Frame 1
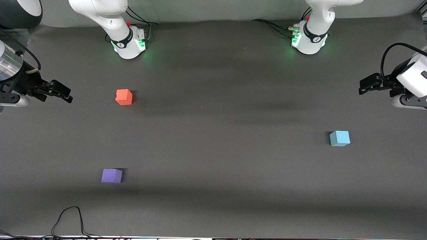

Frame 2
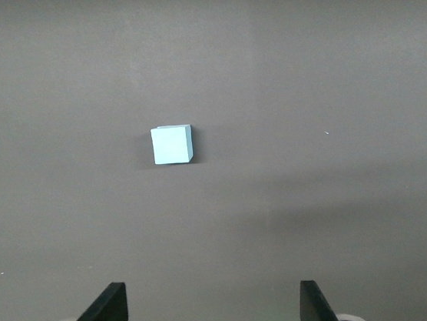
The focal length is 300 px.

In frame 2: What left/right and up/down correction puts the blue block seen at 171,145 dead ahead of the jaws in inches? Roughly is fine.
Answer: left: 4, then up: 4
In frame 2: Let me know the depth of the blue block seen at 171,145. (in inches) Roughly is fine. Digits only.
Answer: 20
